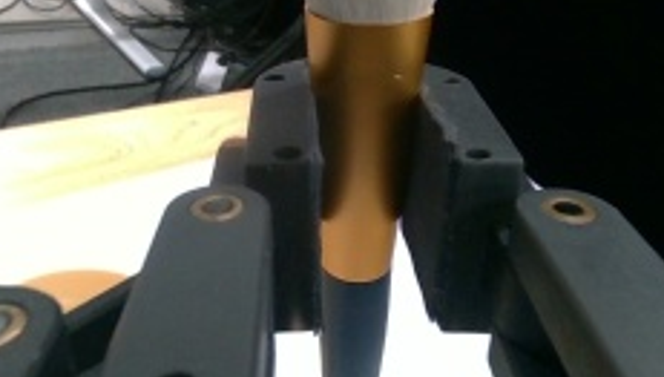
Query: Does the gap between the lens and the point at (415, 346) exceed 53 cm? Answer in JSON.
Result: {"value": false}
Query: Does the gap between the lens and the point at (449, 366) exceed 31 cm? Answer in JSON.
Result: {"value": true}
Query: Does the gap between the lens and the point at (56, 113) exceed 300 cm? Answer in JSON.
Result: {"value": false}
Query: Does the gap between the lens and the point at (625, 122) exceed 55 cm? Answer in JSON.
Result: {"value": true}
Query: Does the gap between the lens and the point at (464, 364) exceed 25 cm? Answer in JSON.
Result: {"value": true}
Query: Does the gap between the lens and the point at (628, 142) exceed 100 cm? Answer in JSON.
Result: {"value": true}
